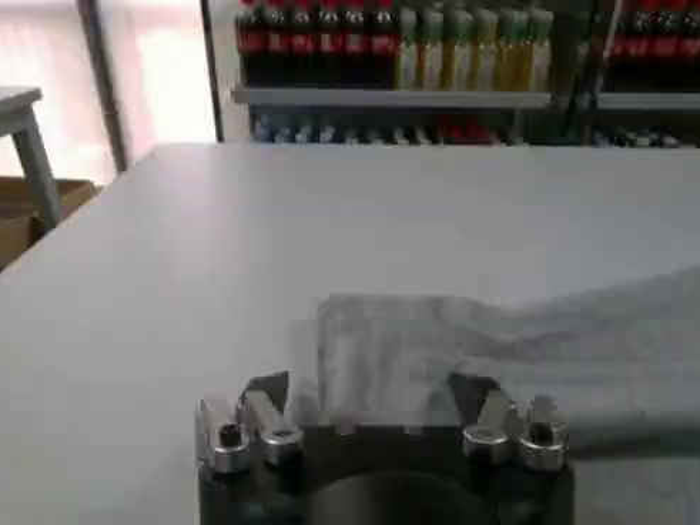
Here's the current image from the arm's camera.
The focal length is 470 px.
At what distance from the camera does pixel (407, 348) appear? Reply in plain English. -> The camera's distance to pixel (407, 348) comes out to 25.8 cm.
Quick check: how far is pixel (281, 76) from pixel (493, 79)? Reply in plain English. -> Pixel (281, 76) and pixel (493, 79) are 59.1 cm apart.
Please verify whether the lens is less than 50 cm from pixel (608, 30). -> No
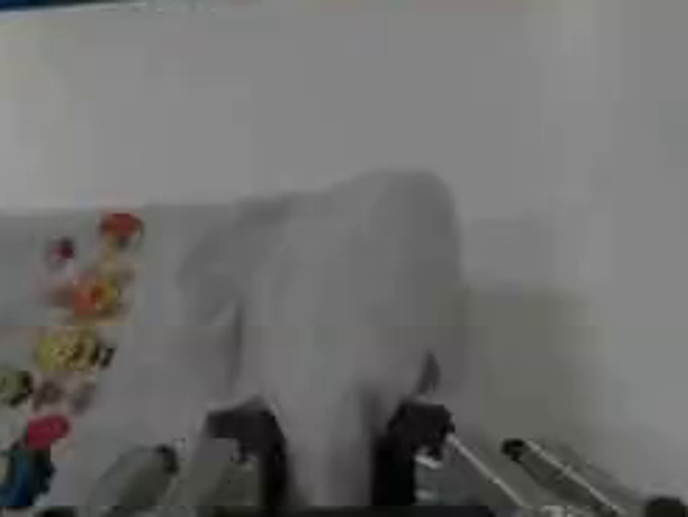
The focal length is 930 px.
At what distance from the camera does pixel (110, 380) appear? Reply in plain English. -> The camera's distance to pixel (110, 380) comes out to 27.9 cm.
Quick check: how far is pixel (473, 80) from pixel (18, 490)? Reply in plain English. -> Pixel (473, 80) and pixel (18, 490) are 26.2 cm apart.
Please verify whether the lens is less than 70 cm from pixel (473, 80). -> Yes
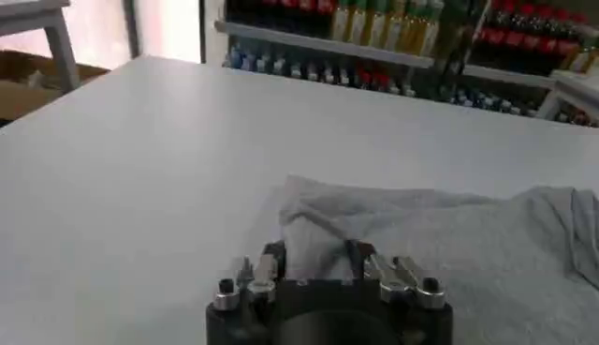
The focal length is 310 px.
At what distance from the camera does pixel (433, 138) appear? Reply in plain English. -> The camera's distance to pixel (433, 138) comes out to 44.3 cm.
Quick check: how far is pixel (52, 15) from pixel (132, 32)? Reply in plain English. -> Pixel (52, 15) and pixel (132, 32) are 107.6 cm apart.
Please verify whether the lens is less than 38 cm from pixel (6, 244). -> Yes
